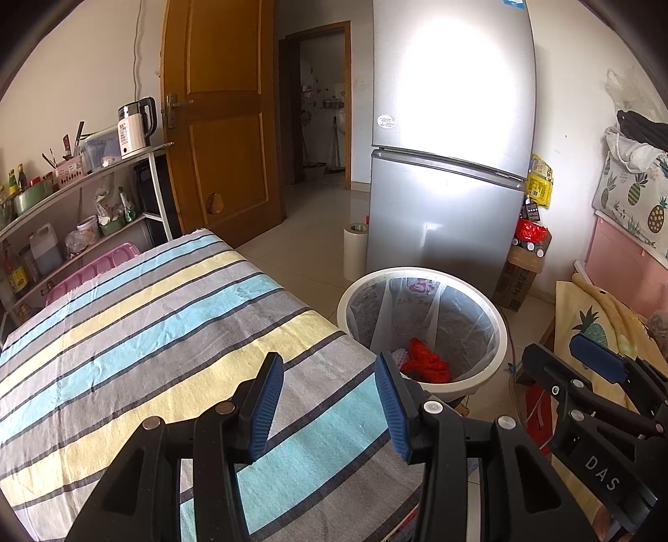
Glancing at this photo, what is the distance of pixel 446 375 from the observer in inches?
14.21

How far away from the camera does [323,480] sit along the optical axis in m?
0.138

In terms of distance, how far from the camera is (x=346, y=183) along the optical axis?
8.726ft

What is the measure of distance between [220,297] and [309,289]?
0.875 m

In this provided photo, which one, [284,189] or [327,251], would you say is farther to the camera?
[284,189]

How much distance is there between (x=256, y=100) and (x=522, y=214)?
1.554 m

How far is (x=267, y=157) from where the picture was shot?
147.0cm

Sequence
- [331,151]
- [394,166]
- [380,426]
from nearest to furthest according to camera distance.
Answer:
[380,426] → [394,166] → [331,151]

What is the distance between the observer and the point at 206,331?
0.251 metres

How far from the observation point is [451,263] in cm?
76.0

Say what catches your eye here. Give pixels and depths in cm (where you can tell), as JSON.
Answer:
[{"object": "white electric kettle", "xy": [136, 127]}, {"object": "tall silver two-door refrigerator", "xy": [451, 167], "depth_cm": 60.3}, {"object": "closed brown wooden door", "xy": [217, 121], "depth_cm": 105.1}, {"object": "white paper roll", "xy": [355, 259], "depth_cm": 114.3}]

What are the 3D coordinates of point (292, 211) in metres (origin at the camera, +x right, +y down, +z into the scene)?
(-0.327, -0.676, 2.062)

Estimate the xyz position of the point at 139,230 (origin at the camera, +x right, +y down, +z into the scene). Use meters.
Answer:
(-1.068, -0.342, 1.106)

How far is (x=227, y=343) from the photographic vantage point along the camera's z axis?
239mm

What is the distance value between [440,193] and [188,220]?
46.62 inches

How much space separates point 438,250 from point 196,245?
2.238 ft

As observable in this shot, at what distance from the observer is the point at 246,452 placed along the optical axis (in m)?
0.061

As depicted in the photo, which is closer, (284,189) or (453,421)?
(453,421)
